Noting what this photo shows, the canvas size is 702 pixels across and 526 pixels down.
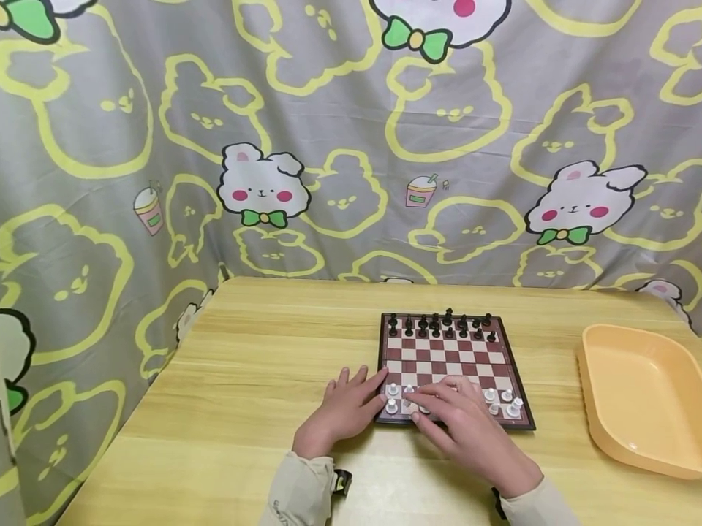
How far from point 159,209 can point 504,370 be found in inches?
24.79

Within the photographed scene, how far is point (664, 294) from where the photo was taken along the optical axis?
69.4 cm

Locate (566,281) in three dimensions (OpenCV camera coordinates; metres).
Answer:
(0.481, 0.045, 0.724)

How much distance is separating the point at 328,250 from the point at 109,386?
44.0 cm

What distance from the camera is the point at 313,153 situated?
593mm

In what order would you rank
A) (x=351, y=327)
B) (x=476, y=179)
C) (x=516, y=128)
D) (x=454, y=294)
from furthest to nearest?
(x=454, y=294)
(x=351, y=327)
(x=476, y=179)
(x=516, y=128)

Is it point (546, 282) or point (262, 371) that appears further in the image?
point (546, 282)

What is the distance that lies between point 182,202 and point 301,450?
19.97 inches

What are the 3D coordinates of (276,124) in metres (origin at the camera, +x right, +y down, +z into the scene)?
(-0.121, -0.254, 0.572)

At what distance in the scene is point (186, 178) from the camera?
653mm

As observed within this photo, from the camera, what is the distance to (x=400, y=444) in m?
0.496

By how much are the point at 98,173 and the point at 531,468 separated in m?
0.656

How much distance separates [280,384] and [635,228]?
74.3 cm

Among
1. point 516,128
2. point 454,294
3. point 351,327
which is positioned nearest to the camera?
point 516,128

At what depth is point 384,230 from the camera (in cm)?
70.6

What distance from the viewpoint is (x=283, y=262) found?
792 millimetres

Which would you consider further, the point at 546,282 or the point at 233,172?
the point at 546,282

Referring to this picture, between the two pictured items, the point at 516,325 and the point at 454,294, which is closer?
the point at 516,325

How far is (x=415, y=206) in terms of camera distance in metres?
0.663

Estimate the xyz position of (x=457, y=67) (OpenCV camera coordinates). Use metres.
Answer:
(0.162, -0.328, 0.505)

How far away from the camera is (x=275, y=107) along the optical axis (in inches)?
21.72

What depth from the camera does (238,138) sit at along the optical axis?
60.9cm

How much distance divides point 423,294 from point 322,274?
0.240 m
